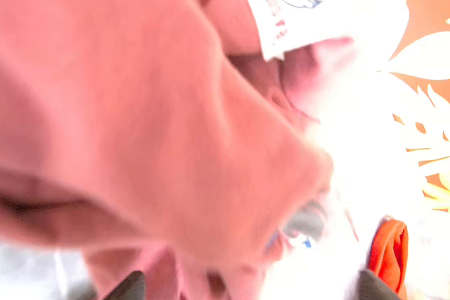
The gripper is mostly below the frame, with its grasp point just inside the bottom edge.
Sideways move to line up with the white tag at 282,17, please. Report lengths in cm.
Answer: 1.1 cm to the right.
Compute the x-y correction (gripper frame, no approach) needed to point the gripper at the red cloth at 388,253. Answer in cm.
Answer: 17.9 cm to the right / 15.5 cm down.
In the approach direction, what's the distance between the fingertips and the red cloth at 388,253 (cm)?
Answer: 15.0 cm.
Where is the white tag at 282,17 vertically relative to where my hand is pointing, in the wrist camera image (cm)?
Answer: 9.0 cm up.
